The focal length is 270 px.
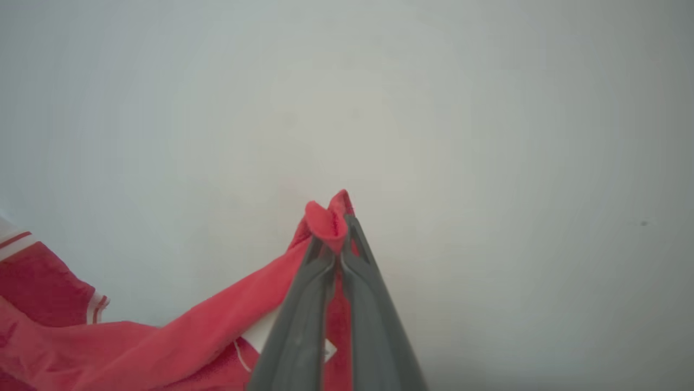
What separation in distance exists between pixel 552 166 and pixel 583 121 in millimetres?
56

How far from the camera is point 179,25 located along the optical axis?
0.47m

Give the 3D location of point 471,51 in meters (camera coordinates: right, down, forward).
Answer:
(0.142, -0.189, 0.302)

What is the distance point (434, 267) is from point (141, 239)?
2.306ft

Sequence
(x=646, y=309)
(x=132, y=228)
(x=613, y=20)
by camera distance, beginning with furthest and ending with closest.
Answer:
(x=132, y=228) > (x=646, y=309) > (x=613, y=20)

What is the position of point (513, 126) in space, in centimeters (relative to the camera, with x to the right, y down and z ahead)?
(19.7, -10.7, 31.5)

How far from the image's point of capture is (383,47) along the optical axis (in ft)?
1.08

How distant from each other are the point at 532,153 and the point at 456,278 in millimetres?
199

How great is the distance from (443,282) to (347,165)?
232 millimetres

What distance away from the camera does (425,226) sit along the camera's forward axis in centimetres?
39.0

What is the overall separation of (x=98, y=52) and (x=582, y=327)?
1023mm

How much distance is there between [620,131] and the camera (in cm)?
28.2

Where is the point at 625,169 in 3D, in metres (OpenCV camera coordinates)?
(0.318, -0.053, 0.292)

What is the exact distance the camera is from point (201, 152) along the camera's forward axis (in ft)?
1.78

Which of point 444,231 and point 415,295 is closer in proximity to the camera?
point 444,231

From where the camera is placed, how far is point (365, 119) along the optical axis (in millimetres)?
368

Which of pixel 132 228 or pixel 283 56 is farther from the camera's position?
pixel 132 228

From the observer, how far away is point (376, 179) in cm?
39.1

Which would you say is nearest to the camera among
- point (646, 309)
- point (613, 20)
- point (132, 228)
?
point (613, 20)

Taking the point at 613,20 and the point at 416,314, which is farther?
the point at 416,314

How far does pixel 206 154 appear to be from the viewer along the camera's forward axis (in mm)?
542

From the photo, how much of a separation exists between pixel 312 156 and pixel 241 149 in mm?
169

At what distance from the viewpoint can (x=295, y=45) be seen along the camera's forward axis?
39.3cm
